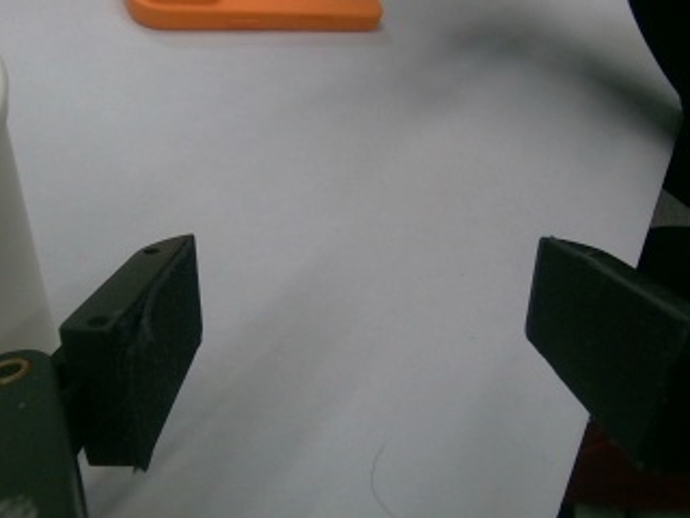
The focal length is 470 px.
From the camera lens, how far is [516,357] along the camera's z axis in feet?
0.607

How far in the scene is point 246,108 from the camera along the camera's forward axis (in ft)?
0.720

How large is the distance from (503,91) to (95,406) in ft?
1.020

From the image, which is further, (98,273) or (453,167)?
(453,167)

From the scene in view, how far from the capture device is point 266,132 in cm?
21.4

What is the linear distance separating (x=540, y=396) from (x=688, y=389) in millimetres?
113

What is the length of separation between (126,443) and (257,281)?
10.2cm

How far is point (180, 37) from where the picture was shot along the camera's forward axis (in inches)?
9.29

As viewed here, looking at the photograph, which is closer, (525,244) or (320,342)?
(320,342)

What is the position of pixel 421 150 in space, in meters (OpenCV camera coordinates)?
(0.039, -0.056, 0.244)

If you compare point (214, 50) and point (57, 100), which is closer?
point (57, 100)

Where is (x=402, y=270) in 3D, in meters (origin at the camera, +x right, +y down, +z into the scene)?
(0.023, 0.005, 0.192)

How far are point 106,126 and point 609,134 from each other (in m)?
0.303

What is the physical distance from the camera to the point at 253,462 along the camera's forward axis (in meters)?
0.131

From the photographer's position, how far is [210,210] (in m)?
0.177

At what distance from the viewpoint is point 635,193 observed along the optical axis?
11.20 inches

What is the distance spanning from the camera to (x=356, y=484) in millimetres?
137

